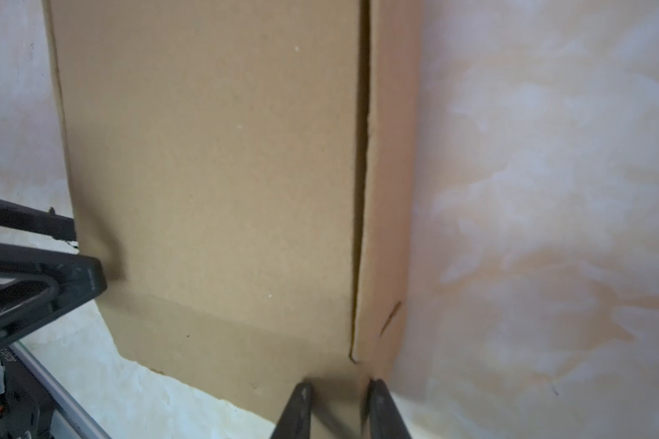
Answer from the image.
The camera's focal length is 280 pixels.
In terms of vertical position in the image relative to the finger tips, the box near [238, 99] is further up.
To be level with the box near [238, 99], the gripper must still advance 3.3 centimetres.
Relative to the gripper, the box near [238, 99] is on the left.
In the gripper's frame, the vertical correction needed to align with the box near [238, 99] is 8.5 centimetres up.
